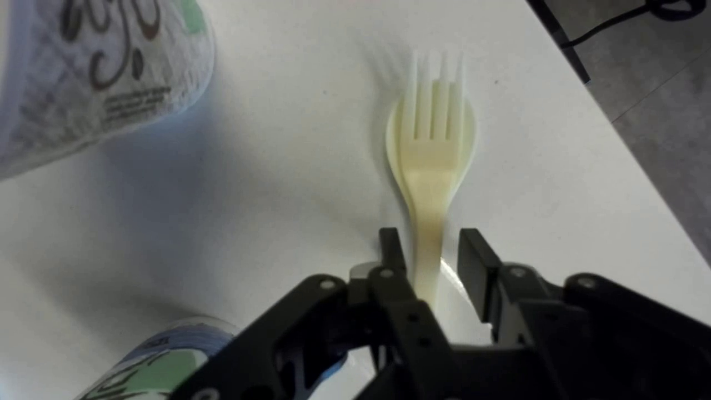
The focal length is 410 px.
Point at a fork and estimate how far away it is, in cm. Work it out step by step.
Location: (430, 156)
Edges: (402, 179), (459, 179)
Size in pixels = 459 - 402 = 57 px
Real size: about 2.4 cm
Distance from the camera = focal length * real size / size in pixels = 410 * 2.4 / 57 = 17.3 cm
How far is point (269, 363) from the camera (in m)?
0.09
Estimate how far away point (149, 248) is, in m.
0.18
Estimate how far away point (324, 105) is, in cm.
16.7
